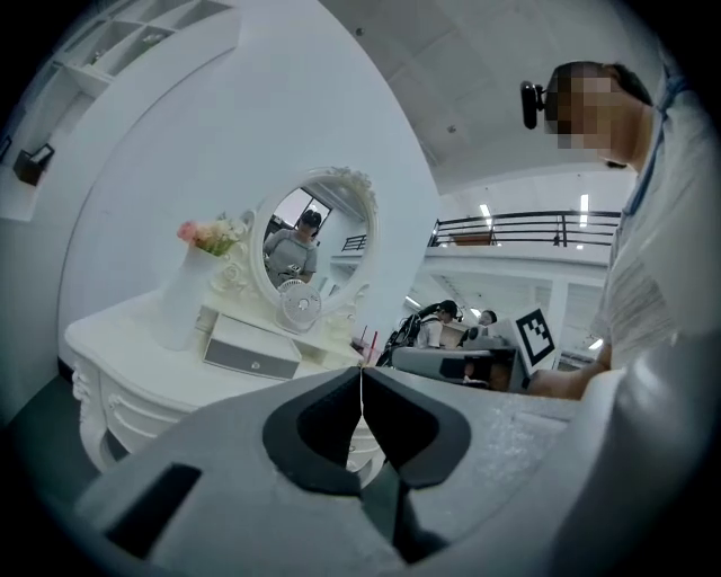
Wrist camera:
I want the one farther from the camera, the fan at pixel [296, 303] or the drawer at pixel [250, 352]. I'd go with the fan.
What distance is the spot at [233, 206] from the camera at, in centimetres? That's 50.1cm.
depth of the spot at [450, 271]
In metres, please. Somewhere near 3.064m.
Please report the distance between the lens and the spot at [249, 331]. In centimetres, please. About 43.1cm.
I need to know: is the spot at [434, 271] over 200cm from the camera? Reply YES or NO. YES
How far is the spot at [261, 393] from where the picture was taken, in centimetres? Roughly 6.6cm from the viewpoint.
